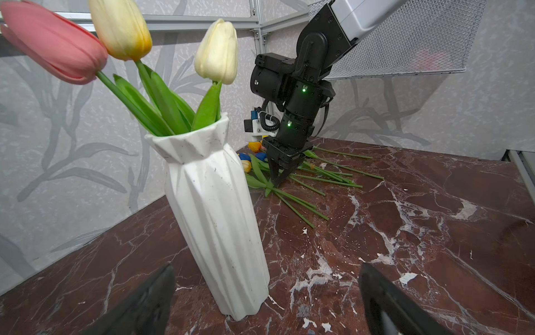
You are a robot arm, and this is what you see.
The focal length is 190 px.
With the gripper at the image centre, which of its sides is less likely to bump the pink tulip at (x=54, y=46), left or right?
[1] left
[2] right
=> [2]
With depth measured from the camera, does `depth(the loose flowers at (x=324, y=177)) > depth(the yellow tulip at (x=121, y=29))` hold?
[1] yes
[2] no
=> [1]
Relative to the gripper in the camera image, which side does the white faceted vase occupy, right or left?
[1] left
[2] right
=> [1]
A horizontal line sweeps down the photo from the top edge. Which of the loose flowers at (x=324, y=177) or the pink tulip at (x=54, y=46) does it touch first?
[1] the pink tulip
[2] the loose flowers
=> [1]
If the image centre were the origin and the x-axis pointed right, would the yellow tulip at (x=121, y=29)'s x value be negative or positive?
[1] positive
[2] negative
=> [2]
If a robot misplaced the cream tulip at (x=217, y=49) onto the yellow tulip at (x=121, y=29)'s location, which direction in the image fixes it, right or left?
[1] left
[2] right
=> [2]
